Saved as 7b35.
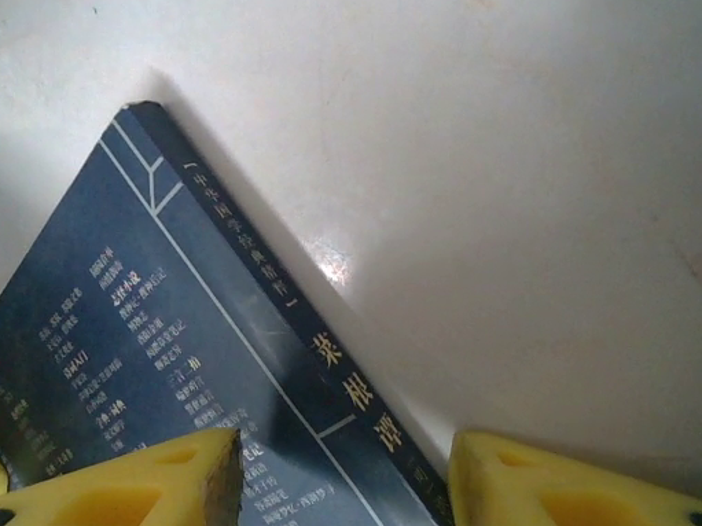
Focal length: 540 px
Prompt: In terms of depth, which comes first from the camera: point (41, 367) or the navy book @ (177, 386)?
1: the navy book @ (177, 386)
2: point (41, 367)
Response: 1

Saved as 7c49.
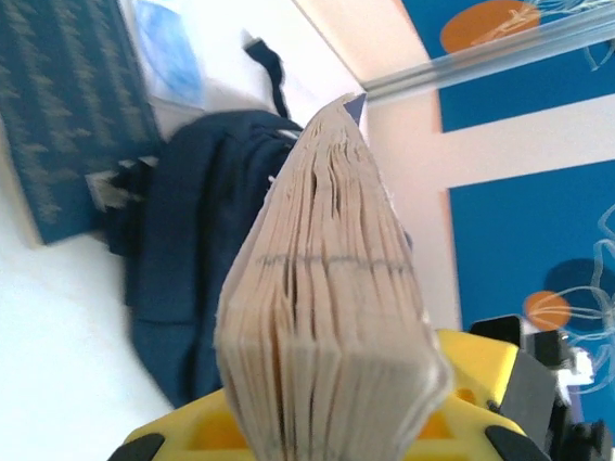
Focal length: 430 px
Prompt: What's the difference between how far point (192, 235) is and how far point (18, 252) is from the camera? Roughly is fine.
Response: 4 cm

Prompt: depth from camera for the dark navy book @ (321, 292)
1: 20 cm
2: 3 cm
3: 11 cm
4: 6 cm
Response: 4

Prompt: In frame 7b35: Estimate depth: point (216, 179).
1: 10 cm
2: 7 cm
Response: 1

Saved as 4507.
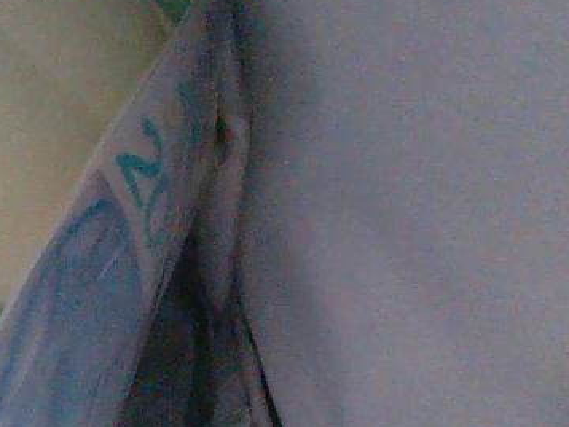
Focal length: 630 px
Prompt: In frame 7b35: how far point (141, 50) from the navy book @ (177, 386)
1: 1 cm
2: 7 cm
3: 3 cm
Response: 2

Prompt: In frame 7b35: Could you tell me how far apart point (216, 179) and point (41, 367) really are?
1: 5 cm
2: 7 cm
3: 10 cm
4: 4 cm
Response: 2

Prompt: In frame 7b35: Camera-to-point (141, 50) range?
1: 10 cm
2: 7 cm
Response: 1

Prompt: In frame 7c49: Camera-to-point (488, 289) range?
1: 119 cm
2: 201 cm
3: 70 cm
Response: 3

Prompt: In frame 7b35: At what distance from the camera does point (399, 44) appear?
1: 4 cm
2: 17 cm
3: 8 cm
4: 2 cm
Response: 3

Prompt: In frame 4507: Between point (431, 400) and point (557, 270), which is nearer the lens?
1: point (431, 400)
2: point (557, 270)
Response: 2

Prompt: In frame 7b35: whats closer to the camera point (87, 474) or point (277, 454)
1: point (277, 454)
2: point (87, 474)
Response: 2

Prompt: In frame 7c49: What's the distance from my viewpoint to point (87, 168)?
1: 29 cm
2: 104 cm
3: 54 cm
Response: 1

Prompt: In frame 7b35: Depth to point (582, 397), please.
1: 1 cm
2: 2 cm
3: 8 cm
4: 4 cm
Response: 3

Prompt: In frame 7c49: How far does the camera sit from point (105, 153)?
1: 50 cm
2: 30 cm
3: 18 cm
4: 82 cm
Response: 2

